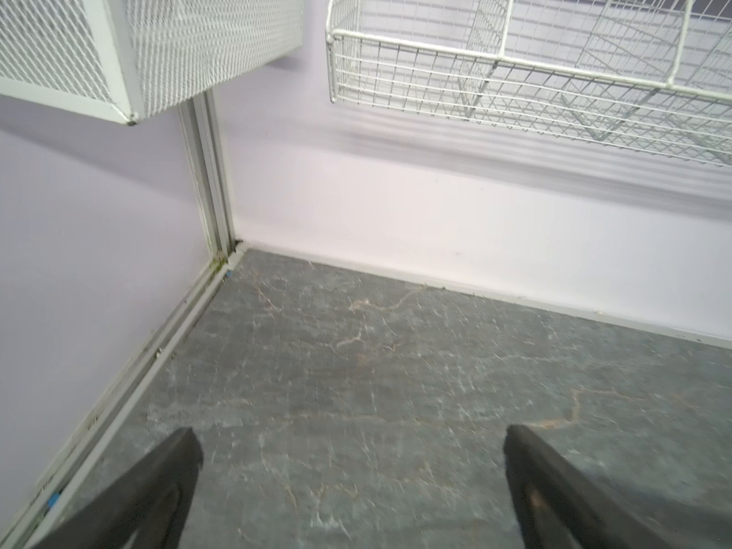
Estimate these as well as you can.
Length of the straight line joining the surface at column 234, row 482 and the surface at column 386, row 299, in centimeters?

28.5 cm

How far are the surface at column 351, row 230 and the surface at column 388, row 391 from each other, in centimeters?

24.4 cm

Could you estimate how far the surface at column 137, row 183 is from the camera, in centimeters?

34.4 cm

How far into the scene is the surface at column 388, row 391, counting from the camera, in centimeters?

36.7 cm

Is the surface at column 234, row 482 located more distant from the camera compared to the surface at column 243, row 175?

No

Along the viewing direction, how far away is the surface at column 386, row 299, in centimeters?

47.2 cm

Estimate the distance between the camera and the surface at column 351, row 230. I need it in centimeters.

50.5 cm

